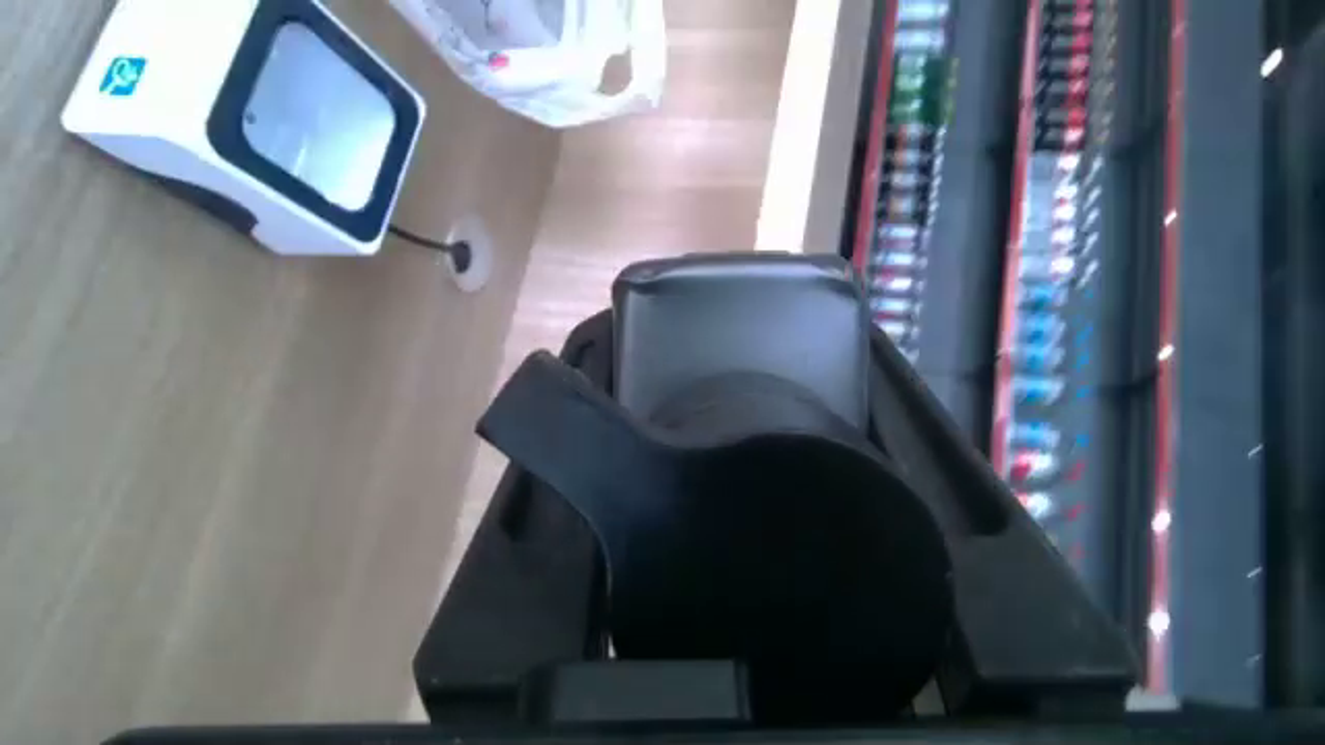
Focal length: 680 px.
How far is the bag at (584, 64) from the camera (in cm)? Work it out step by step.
True span ≈ 15.6 cm
Edges: (448, 64), (665, 64)
Apparent span = 665 − 448 = 217 px
Distance from the camera = focal length × true span / apparent span = 680 × 15.6 / 217 = 48.9 cm
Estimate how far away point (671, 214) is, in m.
0.586
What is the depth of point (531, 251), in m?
0.609
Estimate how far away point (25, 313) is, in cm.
26.1
